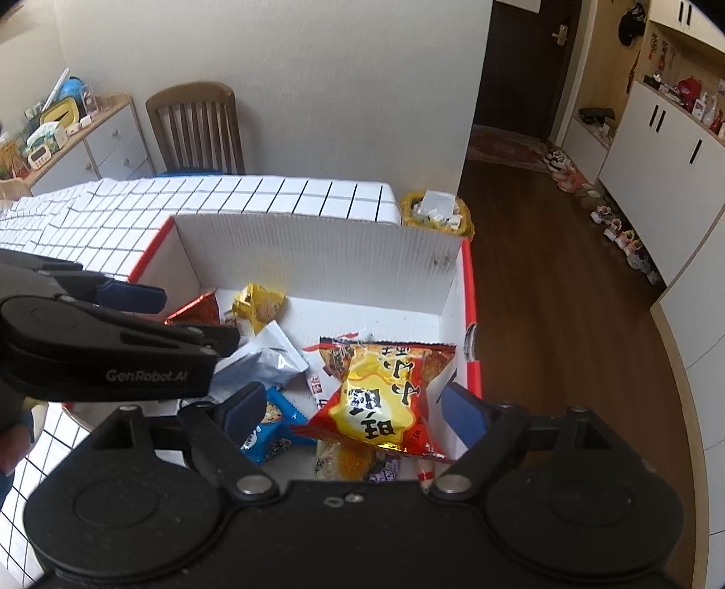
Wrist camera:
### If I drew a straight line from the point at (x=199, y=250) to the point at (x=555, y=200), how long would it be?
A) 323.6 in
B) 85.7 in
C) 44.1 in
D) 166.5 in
B) 85.7 in

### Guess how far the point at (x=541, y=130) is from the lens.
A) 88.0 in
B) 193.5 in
A) 88.0 in

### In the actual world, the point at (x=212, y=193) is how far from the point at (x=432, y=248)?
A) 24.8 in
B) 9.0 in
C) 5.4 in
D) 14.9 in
D) 14.9 in

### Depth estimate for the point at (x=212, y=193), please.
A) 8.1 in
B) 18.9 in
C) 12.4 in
B) 18.9 in

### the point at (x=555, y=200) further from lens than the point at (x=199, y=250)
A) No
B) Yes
B) Yes

